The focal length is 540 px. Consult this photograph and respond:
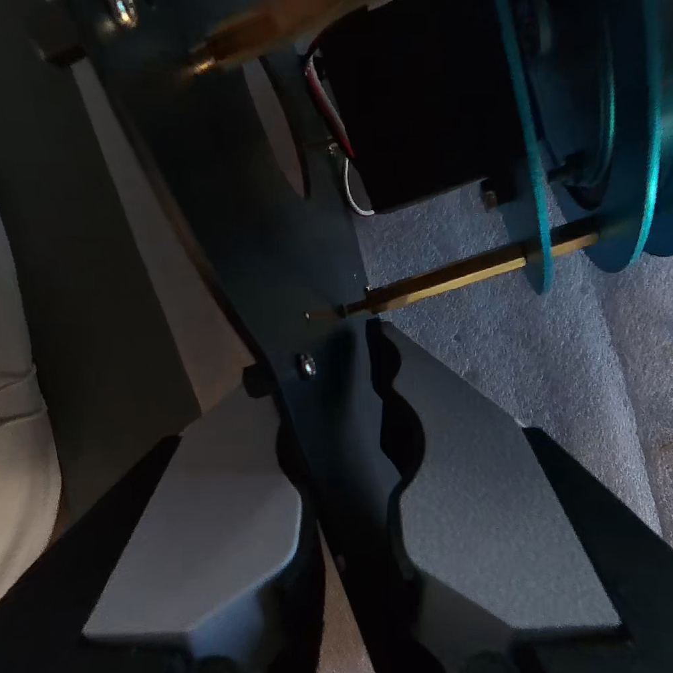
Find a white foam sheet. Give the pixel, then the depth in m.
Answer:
(552, 392), 0.224 m

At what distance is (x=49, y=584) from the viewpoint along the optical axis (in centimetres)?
6.9

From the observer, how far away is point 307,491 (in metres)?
0.09

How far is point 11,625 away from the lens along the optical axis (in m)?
0.06

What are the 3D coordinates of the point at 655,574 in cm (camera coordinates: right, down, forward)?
(4.2, 3.2, 6.6)

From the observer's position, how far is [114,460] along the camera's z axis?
216 mm

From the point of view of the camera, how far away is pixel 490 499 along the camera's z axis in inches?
3.11

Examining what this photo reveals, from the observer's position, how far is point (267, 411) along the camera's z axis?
0.10 metres

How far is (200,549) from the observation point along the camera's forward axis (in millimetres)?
73

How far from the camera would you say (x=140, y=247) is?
212mm

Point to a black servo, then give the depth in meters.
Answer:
[413,93], 0.110 meters
